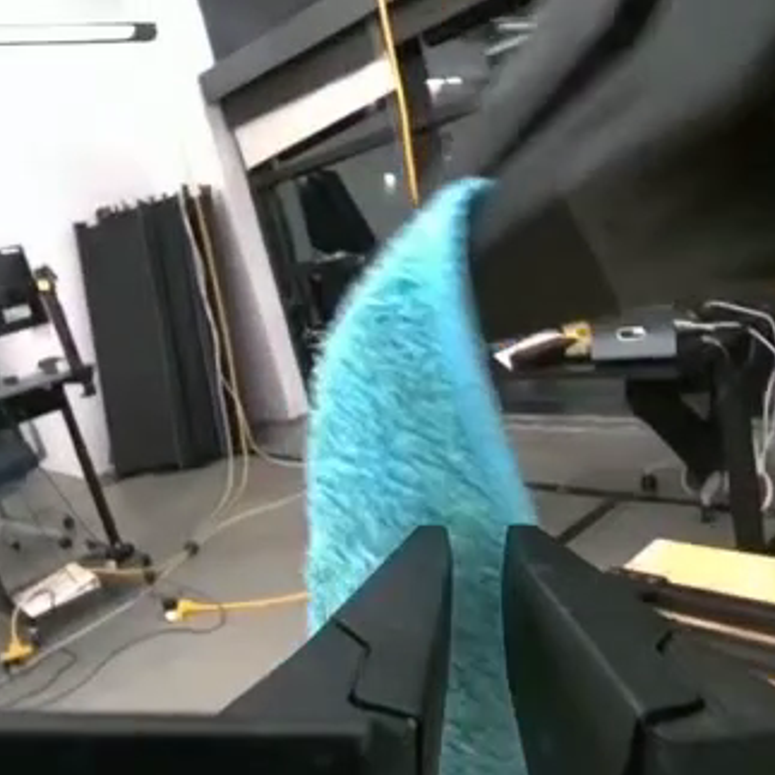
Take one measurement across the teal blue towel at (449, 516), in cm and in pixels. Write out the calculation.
True size ≈ 3.3 cm
Edges: (309, 518), (532, 515)
Size in pixels = √((532 − 309)² + (518 − 515)²) = 223 px
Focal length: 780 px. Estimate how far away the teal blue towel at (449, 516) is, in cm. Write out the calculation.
Distance = focal length × true size / size in pixels = 780 × 3.3 / 223 = 11.5 cm
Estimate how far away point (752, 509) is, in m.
2.178
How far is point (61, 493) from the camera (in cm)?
380.7
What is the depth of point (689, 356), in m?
1.914
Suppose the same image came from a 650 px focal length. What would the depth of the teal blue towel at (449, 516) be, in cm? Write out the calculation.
Distance = focal length × true size / size in pixels = 650 × 3.3 / 223 = 9.6 cm
